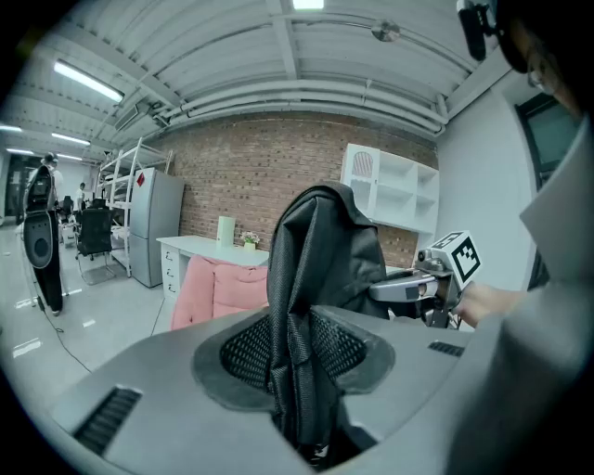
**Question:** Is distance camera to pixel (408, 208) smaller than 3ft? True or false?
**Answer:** False

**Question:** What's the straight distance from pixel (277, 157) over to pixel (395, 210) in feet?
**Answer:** 4.7

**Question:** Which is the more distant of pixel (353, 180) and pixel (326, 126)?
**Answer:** pixel (326, 126)

